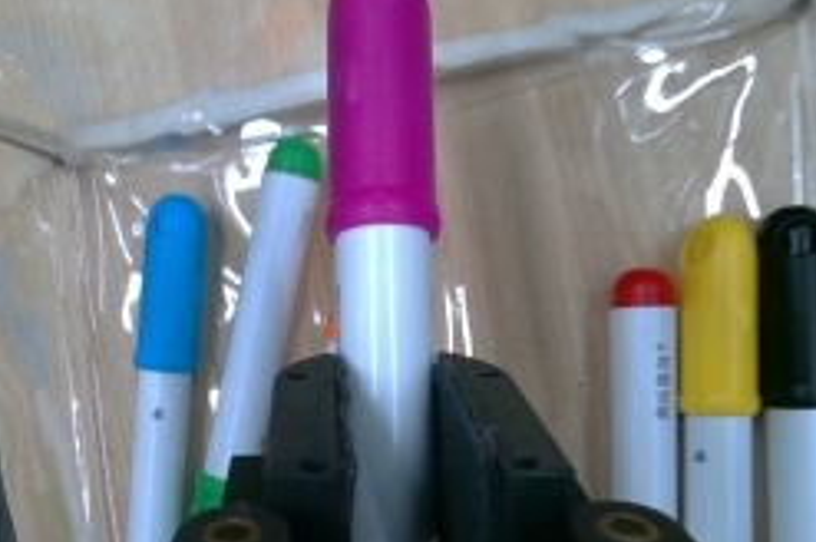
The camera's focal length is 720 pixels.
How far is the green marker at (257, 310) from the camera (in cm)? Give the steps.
Real size ≈ 1.5 cm
Edges: (238, 306), (293, 318)
Size in the image = √((293 - 238)² + (318 - 306)²) = 56 px
Depth = focal length × real size / size in the image = 720 × 1.5 / 56 = 19.3 cm
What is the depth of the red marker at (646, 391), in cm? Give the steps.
Real size ≈ 1.4 cm
Edges: (614, 392), (676, 391)
Size in the image = √((676 - 614)² + (392 - 391)²) = 62 px
Depth = focal length × real size / size in the image = 720 × 1.4 / 62 = 16.3 cm
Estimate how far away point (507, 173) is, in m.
0.19
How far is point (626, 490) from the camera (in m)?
0.17
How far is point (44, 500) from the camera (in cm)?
21.3
